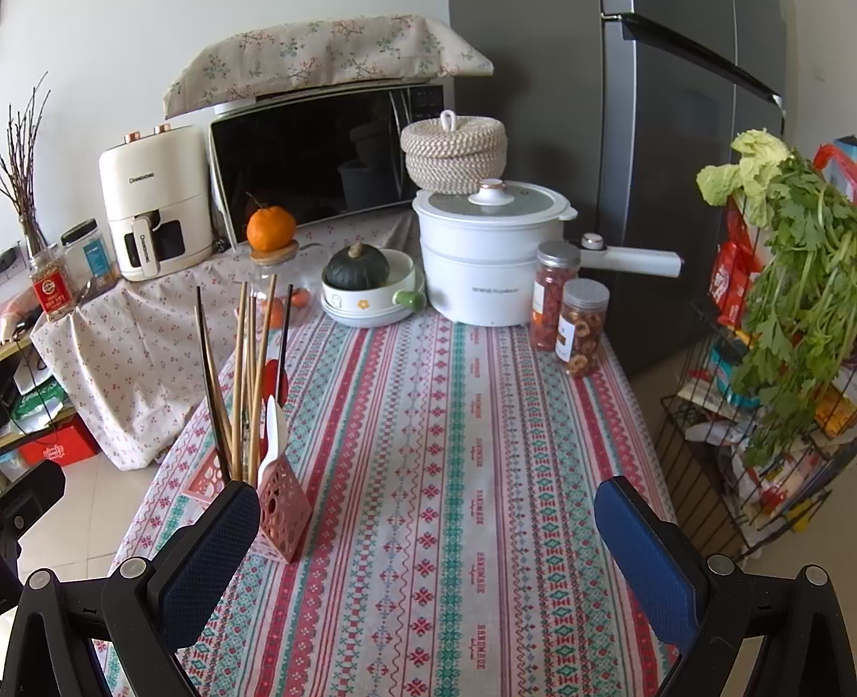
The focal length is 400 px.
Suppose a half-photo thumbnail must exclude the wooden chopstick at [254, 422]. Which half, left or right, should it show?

right

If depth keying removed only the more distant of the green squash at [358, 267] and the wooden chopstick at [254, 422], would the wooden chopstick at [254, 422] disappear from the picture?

no

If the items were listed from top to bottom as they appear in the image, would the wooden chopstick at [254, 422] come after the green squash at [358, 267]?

yes

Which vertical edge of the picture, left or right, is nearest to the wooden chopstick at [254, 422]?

left

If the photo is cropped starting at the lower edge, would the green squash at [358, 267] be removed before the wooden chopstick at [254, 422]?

no

